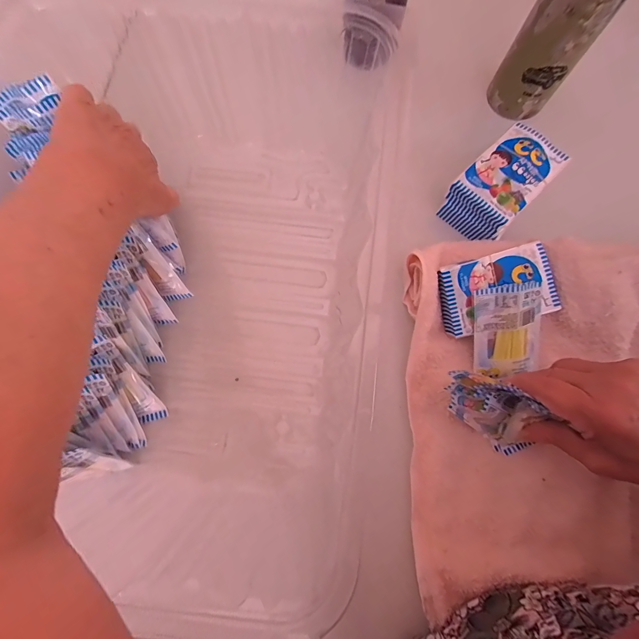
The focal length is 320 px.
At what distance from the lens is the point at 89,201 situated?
18.5 centimetres

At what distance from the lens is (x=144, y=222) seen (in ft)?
0.966

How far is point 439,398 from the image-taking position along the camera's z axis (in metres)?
0.312

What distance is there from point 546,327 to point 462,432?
0.465ft

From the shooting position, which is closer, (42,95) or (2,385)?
(2,385)

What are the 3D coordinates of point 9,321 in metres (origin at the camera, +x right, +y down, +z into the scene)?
(-0.123, 0.001, 0.125)

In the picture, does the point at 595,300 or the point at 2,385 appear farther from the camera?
the point at 595,300

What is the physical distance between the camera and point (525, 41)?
1.054 ft

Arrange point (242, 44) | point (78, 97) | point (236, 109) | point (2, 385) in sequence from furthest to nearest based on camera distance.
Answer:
point (236, 109) > point (242, 44) > point (78, 97) > point (2, 385)

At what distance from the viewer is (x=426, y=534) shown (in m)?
0.288

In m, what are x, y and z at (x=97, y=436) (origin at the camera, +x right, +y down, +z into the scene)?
(-0.194, 0.102, 0.276)

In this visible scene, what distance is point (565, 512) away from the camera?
290 millimetres

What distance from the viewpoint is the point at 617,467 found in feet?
0.726

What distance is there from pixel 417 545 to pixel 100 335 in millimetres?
331

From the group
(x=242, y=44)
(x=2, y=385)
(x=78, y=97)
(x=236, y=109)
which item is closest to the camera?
(x=2, y=385)

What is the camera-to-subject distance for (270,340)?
33.6 cm

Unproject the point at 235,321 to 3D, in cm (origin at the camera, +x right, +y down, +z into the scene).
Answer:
(-9.0, 0.2, 33.8)

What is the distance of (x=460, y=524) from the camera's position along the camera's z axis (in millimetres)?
291

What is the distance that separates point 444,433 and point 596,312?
0.186 m

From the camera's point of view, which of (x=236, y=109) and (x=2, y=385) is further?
(x=236, y=109)

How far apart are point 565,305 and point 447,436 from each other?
17.5 centimetres

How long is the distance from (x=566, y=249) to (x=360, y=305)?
206 millimetres

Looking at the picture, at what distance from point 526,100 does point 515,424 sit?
357 millimetres
